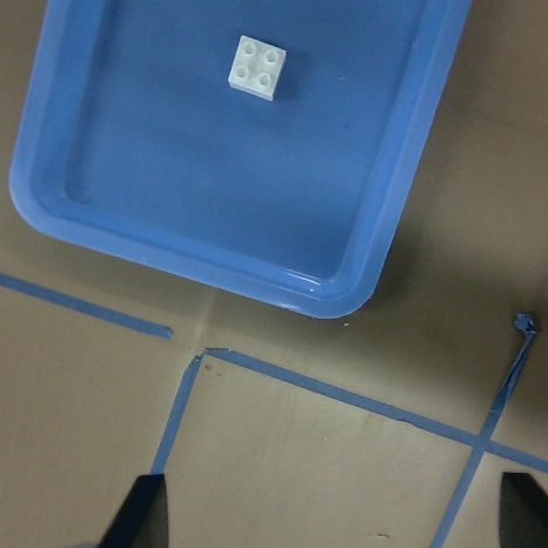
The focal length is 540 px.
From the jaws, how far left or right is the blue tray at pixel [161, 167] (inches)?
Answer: 4.3 inches to the left, more or less.
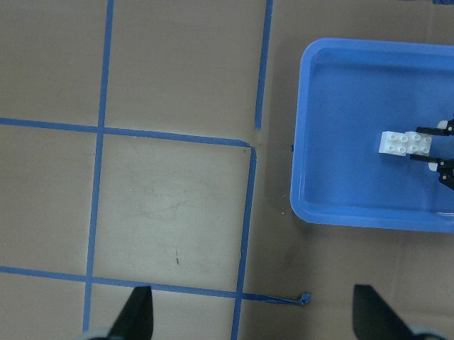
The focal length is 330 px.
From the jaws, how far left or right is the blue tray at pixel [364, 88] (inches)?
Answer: 7.5 inches to the right, more or less.
